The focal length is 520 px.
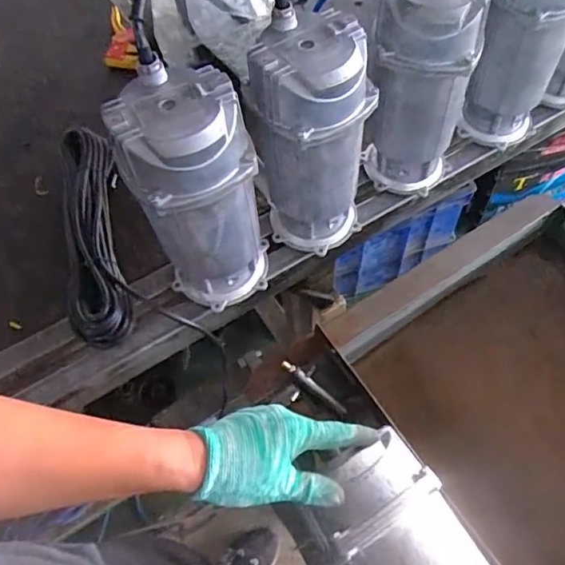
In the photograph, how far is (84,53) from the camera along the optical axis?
0.99 meters

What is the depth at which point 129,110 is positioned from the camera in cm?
48.4

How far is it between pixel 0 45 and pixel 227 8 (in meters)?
0.47

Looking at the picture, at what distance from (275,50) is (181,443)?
1.258 ft

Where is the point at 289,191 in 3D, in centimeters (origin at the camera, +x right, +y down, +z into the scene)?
(1.0, -11.6, 66.0)

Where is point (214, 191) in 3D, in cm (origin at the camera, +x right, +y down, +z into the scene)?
(-6.6, -9.0, 51.8)

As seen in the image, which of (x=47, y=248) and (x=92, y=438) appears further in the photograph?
(x=47, y=248)

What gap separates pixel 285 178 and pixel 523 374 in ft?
1.52

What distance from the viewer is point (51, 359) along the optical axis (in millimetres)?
715

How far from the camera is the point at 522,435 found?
0.75m

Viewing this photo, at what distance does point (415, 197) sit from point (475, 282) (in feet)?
0.53

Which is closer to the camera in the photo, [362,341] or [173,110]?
[173,110]

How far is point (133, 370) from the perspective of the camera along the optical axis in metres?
0.71

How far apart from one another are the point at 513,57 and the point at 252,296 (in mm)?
487

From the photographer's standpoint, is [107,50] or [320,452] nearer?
[320,452]

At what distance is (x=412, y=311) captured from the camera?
2.396 feet

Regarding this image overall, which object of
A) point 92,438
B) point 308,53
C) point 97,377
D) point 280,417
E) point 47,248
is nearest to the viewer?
point 92,438

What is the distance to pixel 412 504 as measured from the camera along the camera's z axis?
458 mm

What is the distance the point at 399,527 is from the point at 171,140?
1.286ft

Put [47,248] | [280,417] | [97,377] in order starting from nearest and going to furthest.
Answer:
[280,417], [97,377], [47,248]

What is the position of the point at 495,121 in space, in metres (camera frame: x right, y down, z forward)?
(0.336, -0.254, 0.788)

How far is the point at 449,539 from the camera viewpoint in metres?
0.45

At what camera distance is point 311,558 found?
1.814 ft
